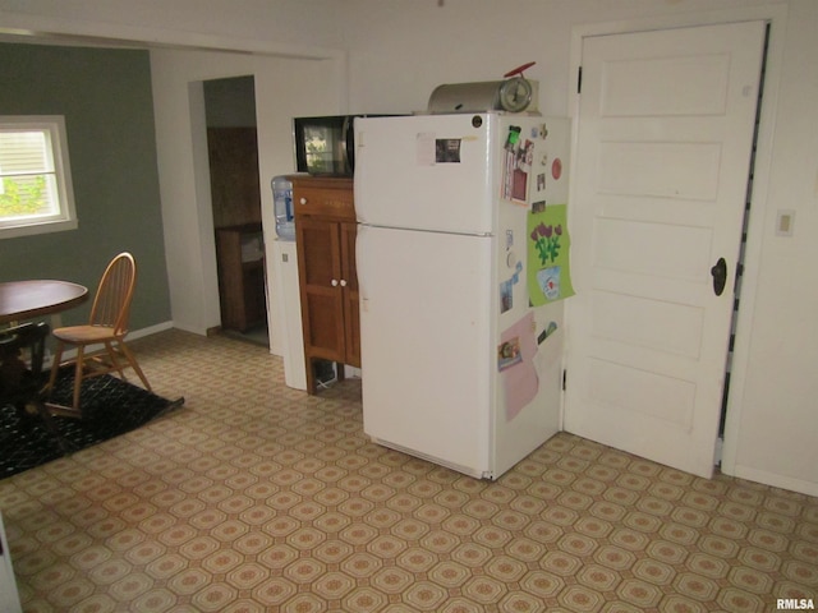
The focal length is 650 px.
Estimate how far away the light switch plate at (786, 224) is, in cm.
279.3
